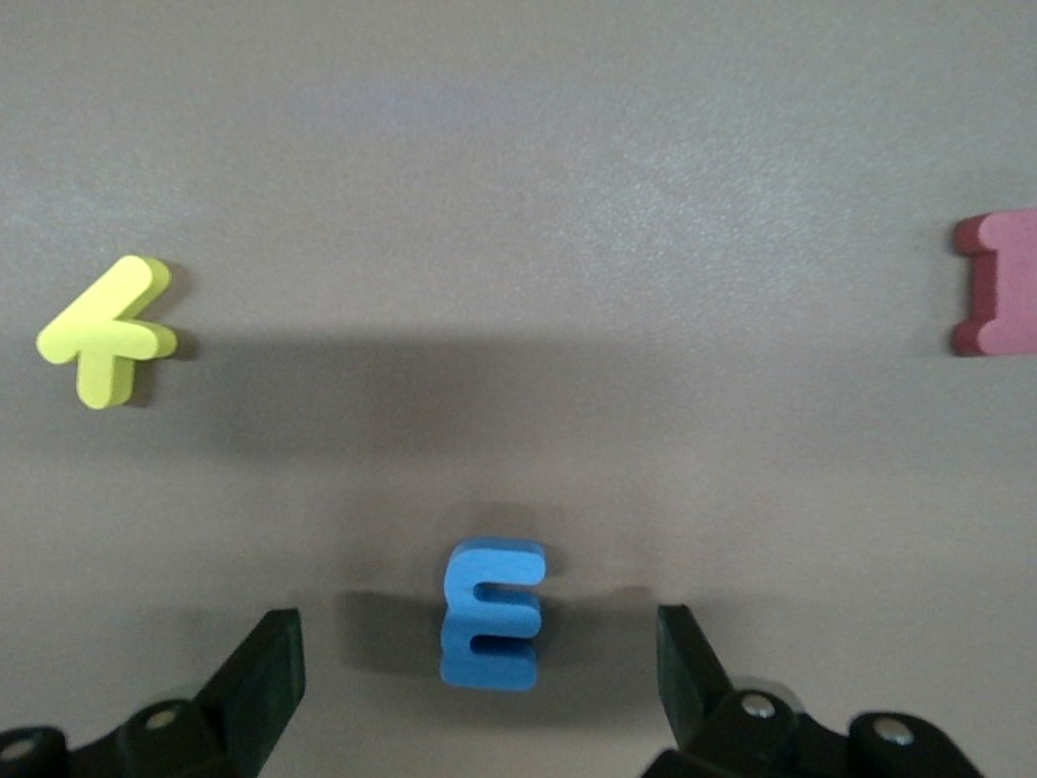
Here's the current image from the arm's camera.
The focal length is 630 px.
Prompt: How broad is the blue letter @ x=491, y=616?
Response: 23 mm

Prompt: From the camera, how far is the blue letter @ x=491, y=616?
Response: 149 mm

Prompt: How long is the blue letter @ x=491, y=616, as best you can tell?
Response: 38 mm

